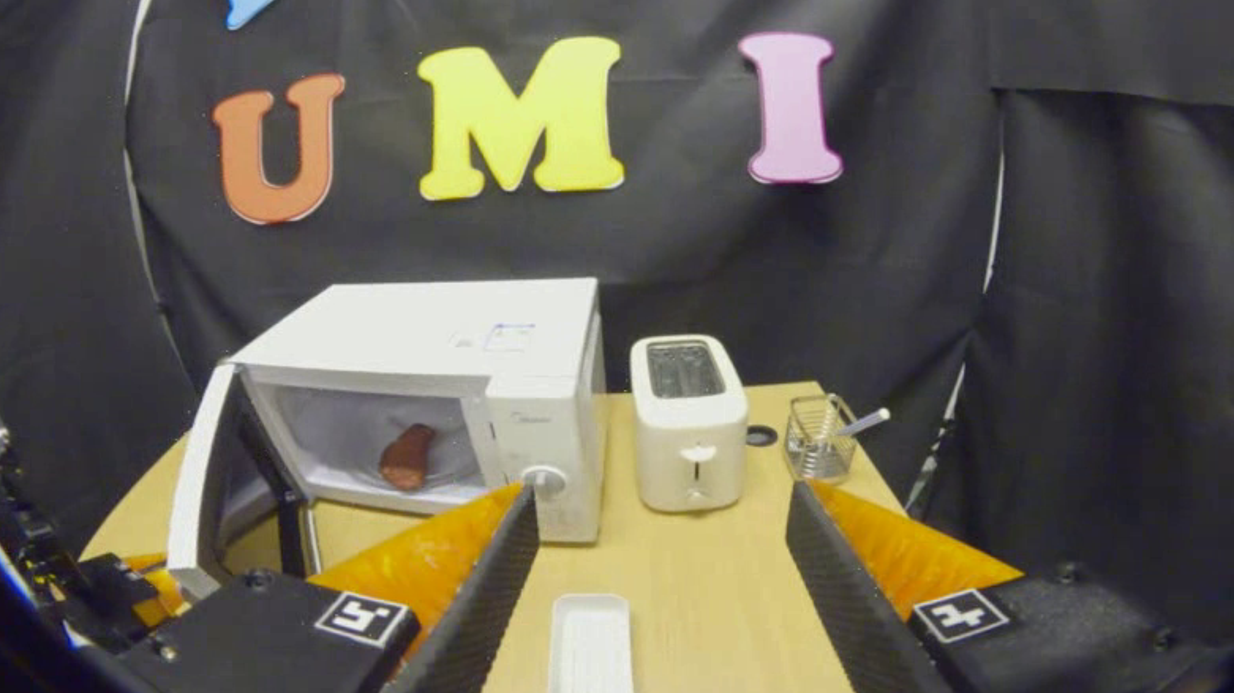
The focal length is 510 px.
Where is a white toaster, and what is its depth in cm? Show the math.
Location: (689, 397)
Opposite edges: (635, 426), (746, 419)
Apparent size = √((746 − 635)² + (426 − 419)²) = 111 px
Real size ≈ 12.1 cm
Distance from the camera = focal length × real size ÷ apparent size = 510 × 12.1 ÷ 111 = 55.6 cm
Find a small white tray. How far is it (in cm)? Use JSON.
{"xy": [591, 673], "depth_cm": 33.0}
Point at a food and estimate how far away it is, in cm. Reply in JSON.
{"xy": [402, 463], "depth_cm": 55.6}
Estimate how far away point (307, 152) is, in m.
0.748
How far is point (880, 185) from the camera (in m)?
0.844
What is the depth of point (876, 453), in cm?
106.7
